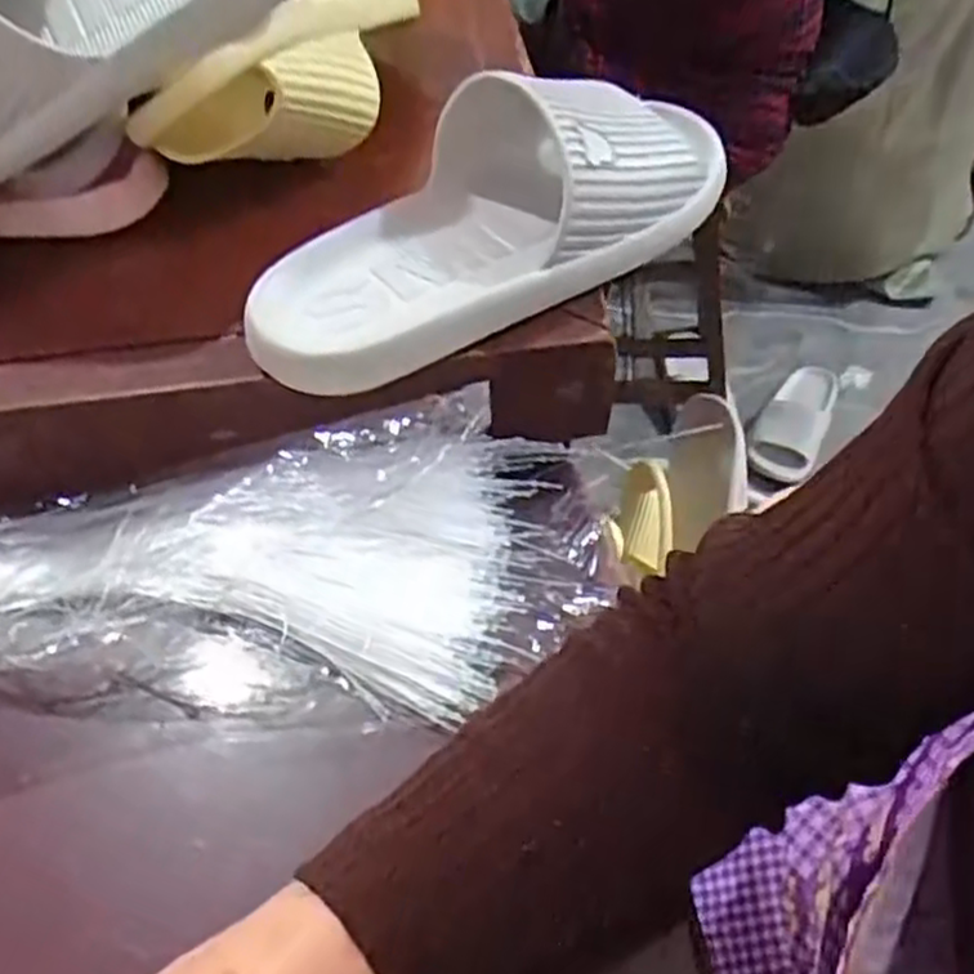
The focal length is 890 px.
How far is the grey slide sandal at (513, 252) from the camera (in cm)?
42.1
